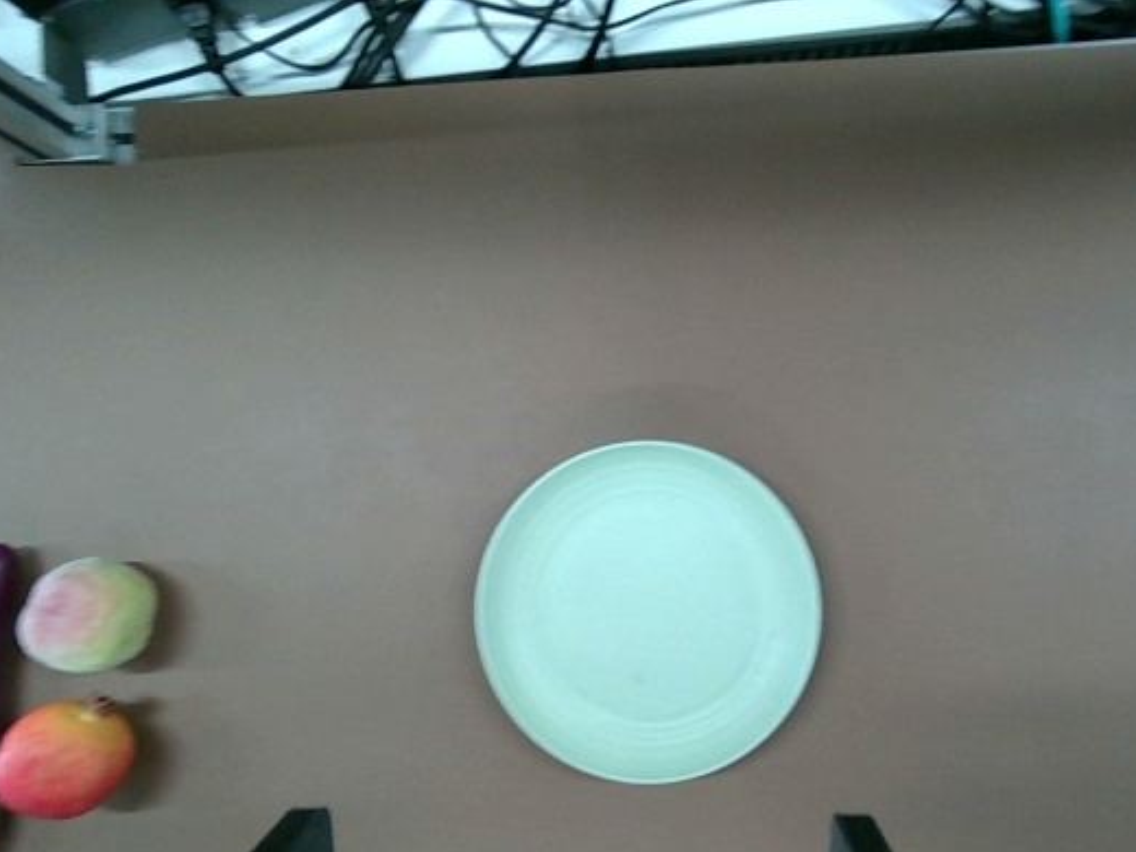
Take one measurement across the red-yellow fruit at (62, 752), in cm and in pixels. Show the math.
True size ≈ 7.7 cm
Endpoints: (62, 702), (62, 818)
Apparent size = 818 - 702 = 116 px
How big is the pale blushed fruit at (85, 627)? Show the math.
True size ≈ 8.0 cm
Endpoints: (76, 675), (99, 557)
Apparent size = sqrt((99 - 76)^2 + (675 - 557)^2) = 120 px
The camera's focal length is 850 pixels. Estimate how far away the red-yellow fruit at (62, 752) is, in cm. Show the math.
Distance = focal length * true size / apparent size = 850 * 7.7 / 116 = 56.4 cm
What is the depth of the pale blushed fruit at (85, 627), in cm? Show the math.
Distance = focal length * true size / apparent size = 850 * 8.0 / 120 = 56.7 cm
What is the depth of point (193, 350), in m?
0.616
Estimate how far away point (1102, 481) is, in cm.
56.2
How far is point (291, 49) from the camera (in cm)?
61.7
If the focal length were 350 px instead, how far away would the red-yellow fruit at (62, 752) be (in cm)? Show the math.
Distance = focal length * true size / apparent size = 350 * 7.7 / 116 = 23.2 cm
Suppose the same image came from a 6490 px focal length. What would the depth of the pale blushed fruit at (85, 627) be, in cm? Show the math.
Distance = focal length * true size / apparent size = 6490 * 8.0 / 120 = 432.7 cm
